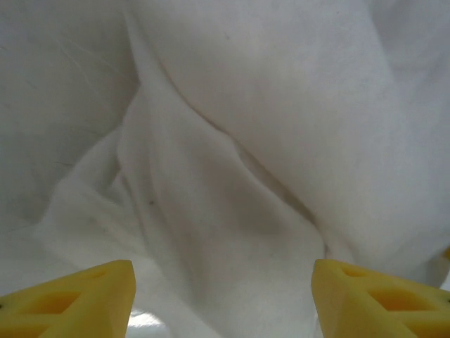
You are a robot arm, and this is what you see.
What movement along the gripper's own three axes takes its tips to the shirt at (232, 141)?
A) right by 5 mm; up by 29 mm; forward by 51 mm B) right by 5 mm; down by 29 mm; forward by 51 mm

A) right by 5 mm; up by 29 mm; forward by 51 mm

